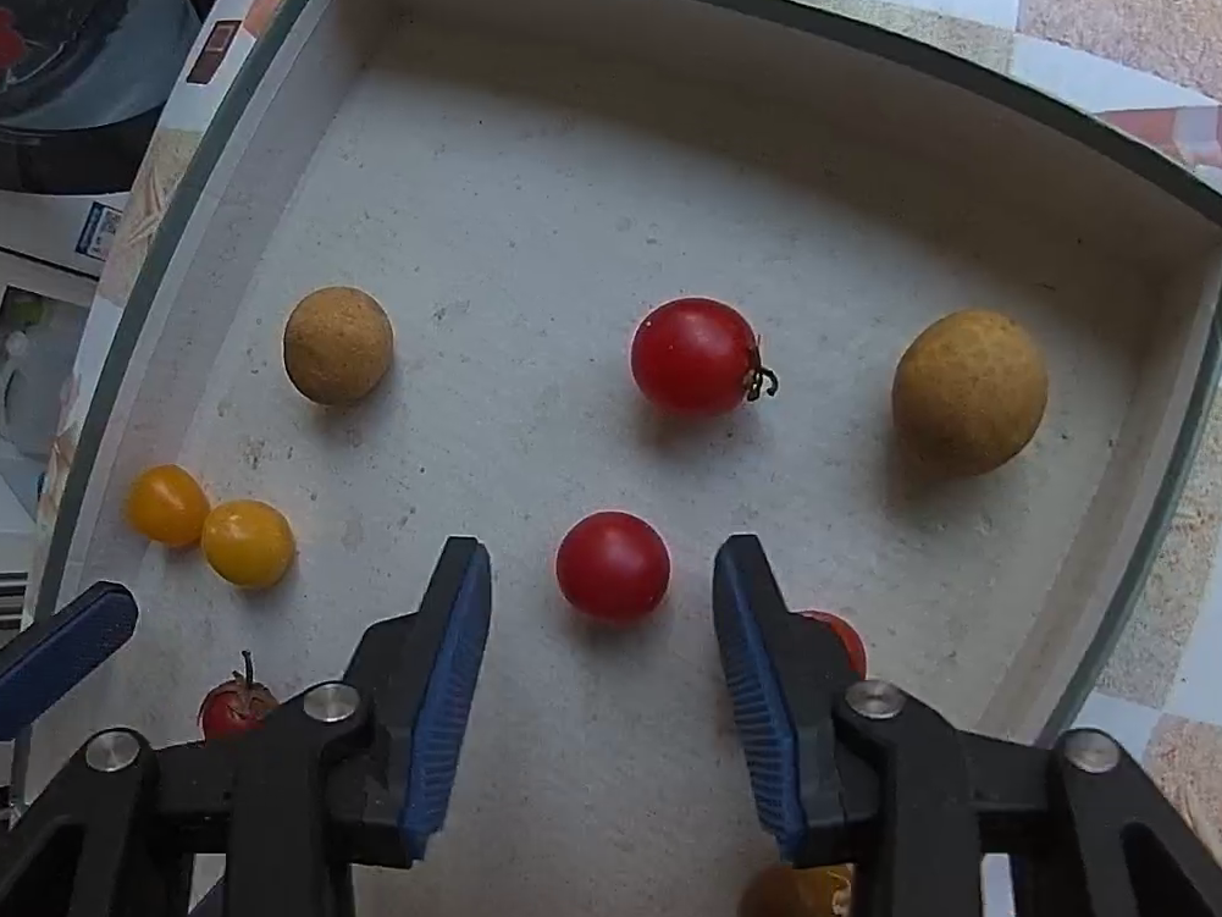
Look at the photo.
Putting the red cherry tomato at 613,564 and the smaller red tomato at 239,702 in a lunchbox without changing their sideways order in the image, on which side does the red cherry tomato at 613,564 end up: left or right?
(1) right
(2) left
(1) right
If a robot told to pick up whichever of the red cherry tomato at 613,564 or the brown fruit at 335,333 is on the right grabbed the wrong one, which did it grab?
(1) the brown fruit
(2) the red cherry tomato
(1) the brown fruit
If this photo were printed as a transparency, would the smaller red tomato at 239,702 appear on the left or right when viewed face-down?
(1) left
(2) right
(2) right
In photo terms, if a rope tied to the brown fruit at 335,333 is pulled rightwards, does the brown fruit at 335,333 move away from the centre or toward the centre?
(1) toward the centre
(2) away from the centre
(1) toward the centre
